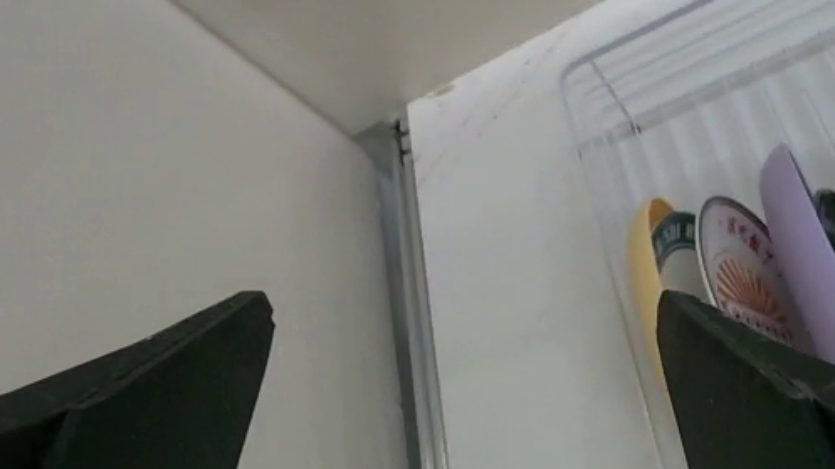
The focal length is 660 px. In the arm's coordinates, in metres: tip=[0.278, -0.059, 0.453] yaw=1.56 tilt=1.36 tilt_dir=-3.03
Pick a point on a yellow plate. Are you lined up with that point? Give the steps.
Yellow plate: pixel (645, 266)
Going straight down, the gripper lands at: (779, 463)
Error right in the image ≈ -0.035 m
Error up in the image ≈ 0.110 m
Image right, in the arm's axes = (cos(yaw), sin(yaw)) = (cos(1.56), sin(1.56)) = (0.011, 1.000)
Image up, in the arm's axes = (-sin(yaw), cos(yaw)) = (-1.000, 0.011)
Move = error right * image right + error up * image up = -0.035 * (0.011, 1.000) + 0.110 * (-1.000, 0.011) = (-0.110, -0.034) m
Target = tip + move = (0.278, -0.059) + (-0.110, -0.034) = (0.168, -0.093) m
Distance to move = sqrt((-0.110)^2 + (-0.034)^2) = 0.115 m
Lined up (within 0.02 m)? 0.115 >= 0.02, so no
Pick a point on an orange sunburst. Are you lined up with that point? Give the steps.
Orange sunburst: pixel (746, 274)
Going straight down, the gripper lands at: (779, 463)
Error right in the image ≈ 0.021 m (measured parallel to the ground, though from here the point appears left of the landing spot)
Error up in the image ≈ 0.101 m
Image right, in the arm's axes = (cos(yaw), sin(yaw)) = (cos(1.56), sin(1.56)) = (0.011, 1.000)
Image up, in the arm's axes = (-sin(yaw), cos(yaw)) = (-1.000, 0.011)
Move = error right * image right + error up * image up = 0.021 * (0.011, 1.000) + 0.101 * (-1.000, 0.011) = (-0.101, 0.022) m
Target = tip + move = (0.278, -0.059) + (-0.101, 0.022) = (0.177, -0.037) m
Distance to move = sqrt((-0.101)^2 + 0.022^2) = 0.103 m
Lined up (within 0.02 m)? 0.103 >= 0.02, so no
